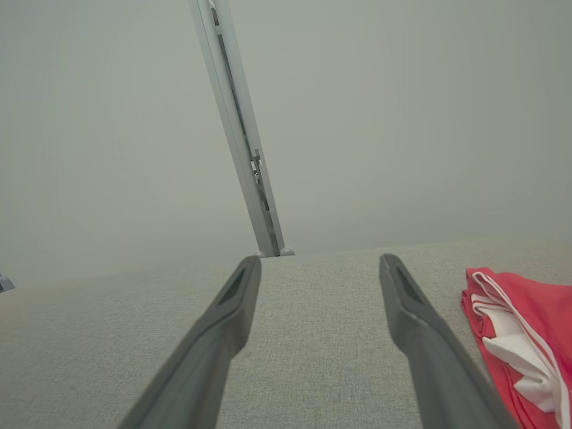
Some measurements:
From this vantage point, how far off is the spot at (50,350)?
approximately 33.2 cm
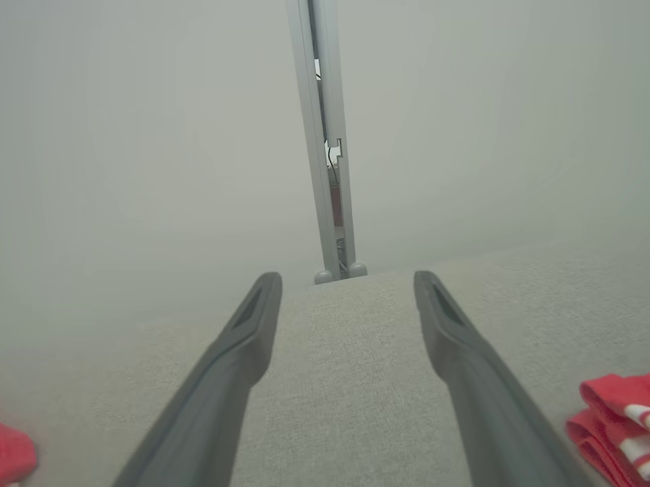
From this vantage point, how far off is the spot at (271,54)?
approximately 53.0 cm
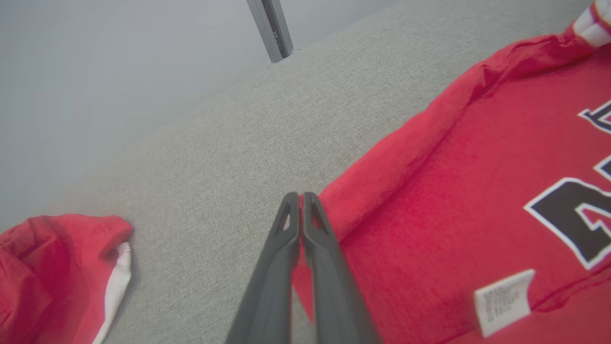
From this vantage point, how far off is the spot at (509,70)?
approximately 16.4 cm
